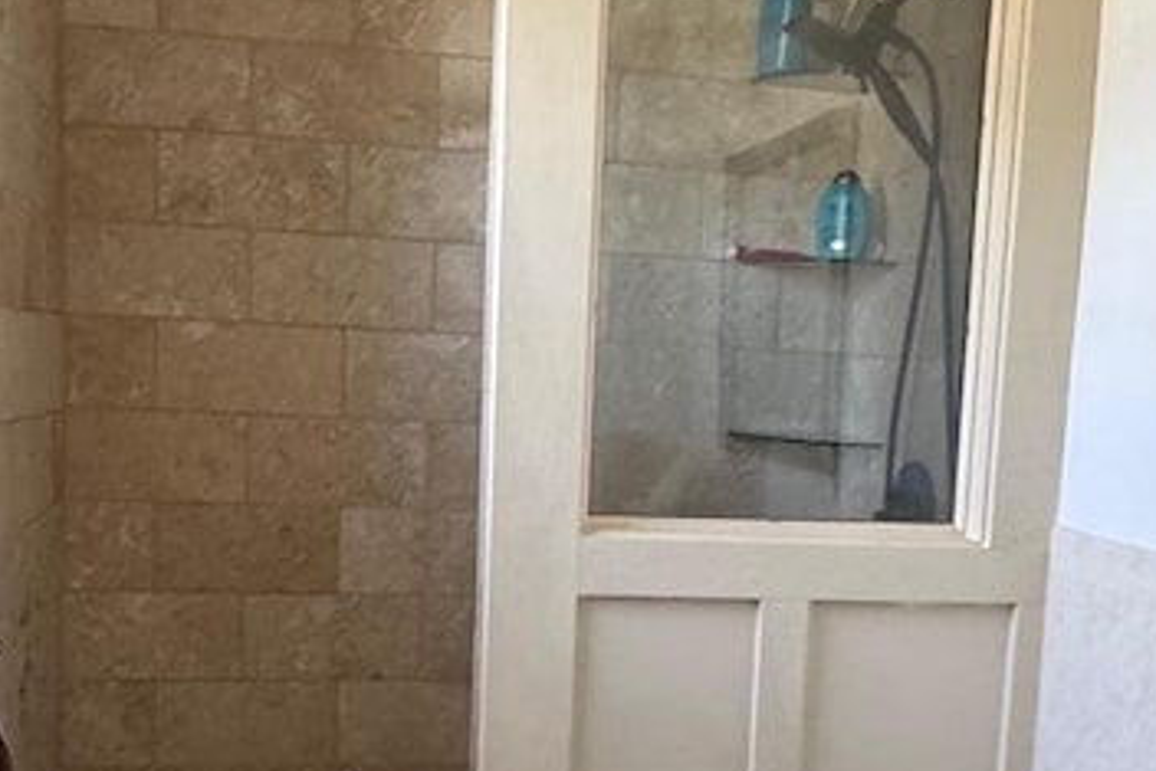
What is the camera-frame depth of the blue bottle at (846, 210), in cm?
221.7
